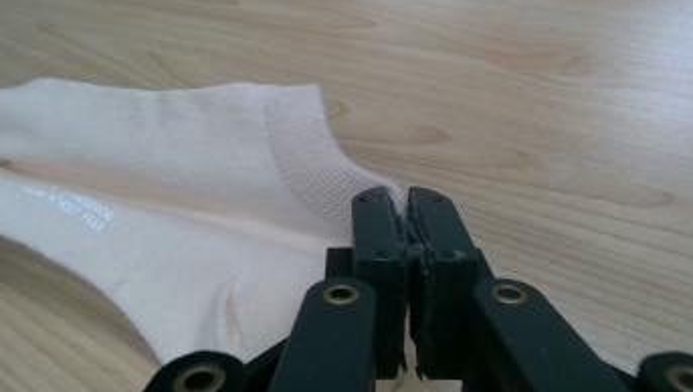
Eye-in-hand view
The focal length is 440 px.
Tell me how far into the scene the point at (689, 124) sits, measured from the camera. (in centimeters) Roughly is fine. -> 16 centimeters.
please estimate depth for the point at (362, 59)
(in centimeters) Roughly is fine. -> 22 centimeters.
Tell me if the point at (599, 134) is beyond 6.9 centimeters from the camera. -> Yes.
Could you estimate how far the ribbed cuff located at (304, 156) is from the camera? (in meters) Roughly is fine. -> 0.15 meters.
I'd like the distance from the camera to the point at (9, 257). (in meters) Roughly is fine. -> 0.20 meters.
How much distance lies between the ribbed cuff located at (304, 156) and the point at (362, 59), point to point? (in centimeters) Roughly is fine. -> 10 centimeters.
